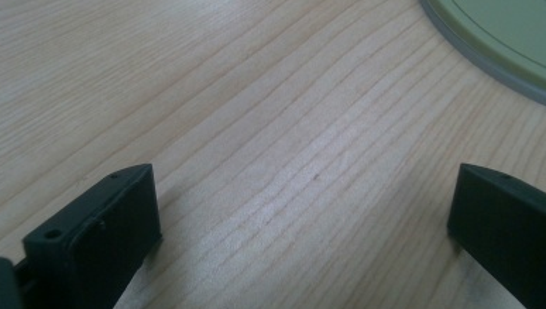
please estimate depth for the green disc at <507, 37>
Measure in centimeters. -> 11.7 centimeters.
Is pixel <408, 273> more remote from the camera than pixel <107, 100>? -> No.
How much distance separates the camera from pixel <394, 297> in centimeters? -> 8.8 centimeters.
